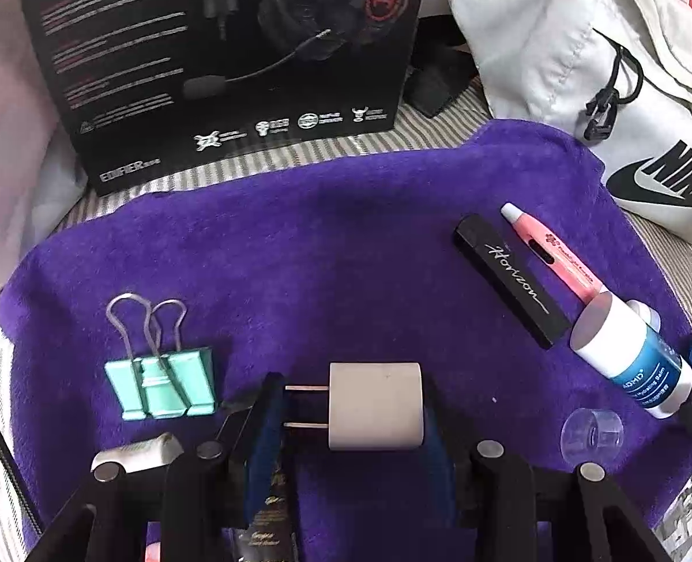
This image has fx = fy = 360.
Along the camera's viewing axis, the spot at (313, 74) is 178 mm out.
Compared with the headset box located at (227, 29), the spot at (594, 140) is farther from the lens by 42 mm.
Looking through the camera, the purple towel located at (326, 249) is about 170 mm away.
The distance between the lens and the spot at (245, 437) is 80 mm.
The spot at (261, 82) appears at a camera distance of 170 mm.
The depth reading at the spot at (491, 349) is 152 mm.
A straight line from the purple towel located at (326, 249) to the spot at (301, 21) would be 122 mm long.
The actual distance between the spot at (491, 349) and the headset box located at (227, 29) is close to 201 mm.
